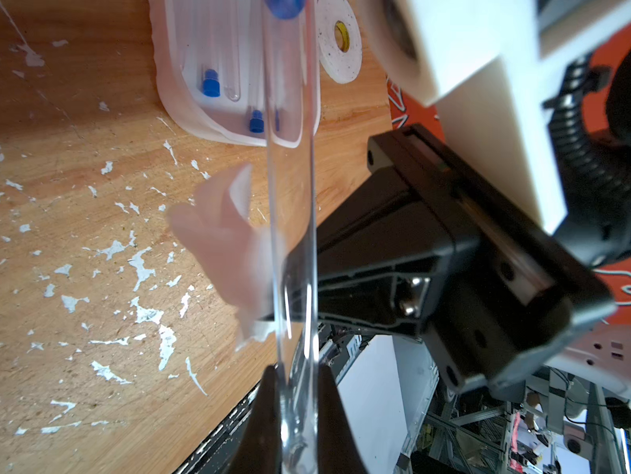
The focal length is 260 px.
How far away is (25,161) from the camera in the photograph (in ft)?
0.556

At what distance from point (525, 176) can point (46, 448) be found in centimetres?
32.2

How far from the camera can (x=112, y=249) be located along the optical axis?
0.691 ft

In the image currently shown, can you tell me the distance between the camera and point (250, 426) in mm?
69

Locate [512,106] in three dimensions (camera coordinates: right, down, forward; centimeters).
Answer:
(4.9, -3.0, 6.7)

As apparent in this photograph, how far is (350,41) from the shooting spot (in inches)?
17.01

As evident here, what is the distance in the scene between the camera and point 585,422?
0.658m

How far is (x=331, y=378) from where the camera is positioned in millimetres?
88

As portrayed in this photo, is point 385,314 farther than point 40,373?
No

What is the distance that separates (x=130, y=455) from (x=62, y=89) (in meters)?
0.284

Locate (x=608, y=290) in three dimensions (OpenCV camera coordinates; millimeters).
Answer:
(87, 15, 83)

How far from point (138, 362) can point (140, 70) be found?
0.238m

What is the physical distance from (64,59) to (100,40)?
0.102 ft

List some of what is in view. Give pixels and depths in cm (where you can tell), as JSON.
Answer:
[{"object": "tray", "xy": [174, 103], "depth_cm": 21.6}, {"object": "held test tube", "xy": [291, 197]}, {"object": "crumpled tissue", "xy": [223, 254]}, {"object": "white tape roll", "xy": [337, 62], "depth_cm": 41.0}]

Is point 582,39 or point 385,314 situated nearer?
point 582,39

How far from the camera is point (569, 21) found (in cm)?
6.5

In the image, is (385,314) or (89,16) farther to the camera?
(89,16)

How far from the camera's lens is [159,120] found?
231 millimetres
